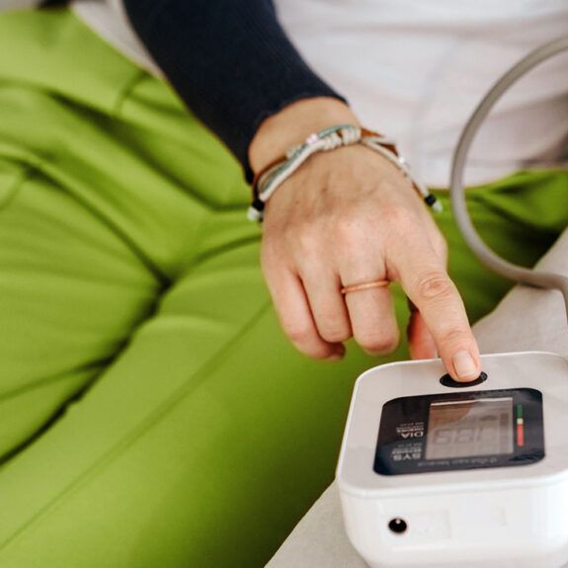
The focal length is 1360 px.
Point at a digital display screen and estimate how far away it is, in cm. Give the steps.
Position in the image: (469, 429)
Edges: (426, 437), (512, 421)
Apparent size = √((512 − 426)² + (437 − 421)²) = 87 px
Real size ≈ 3.6 cm
Depth = focal length × real size / apparent size = 1360 × 3.6 / 87 = 56.3 cm
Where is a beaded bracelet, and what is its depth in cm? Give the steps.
Position in the image: (327, 144)
Edges: (254, 179), (399, 155)
Apparent size = √((399 − 254)² + (179 − 155)²) = 147 px
Real size ≈ 7.4 cm
Depth = focal length × real size / apparent size = 1360 × 7.4 / 147 = 68.5 cm
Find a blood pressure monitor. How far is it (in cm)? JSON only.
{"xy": [464, 465], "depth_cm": 54.1}
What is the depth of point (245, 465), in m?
0.68
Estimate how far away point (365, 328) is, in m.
0.63
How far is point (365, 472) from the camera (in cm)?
54.7
